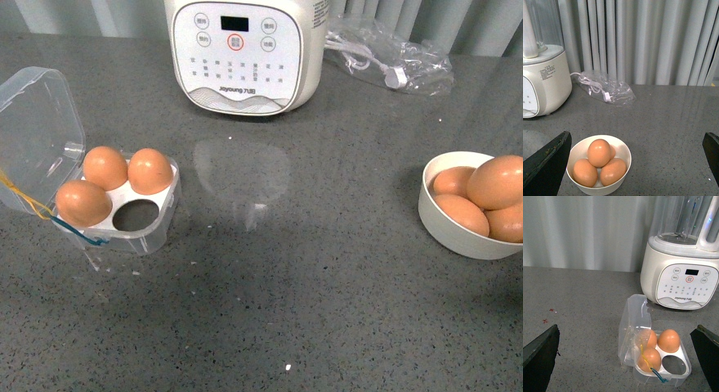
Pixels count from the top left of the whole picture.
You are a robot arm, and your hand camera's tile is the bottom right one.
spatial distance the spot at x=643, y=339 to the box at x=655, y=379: 99 millimetres
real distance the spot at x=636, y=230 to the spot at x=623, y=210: 85 millimetres
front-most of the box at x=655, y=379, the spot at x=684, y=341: the box at x=655, y=379
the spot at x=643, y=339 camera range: 238 millimetres
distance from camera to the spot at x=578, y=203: 571 millimetres
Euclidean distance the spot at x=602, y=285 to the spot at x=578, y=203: 301 millimetres
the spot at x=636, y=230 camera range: 625 millimetres
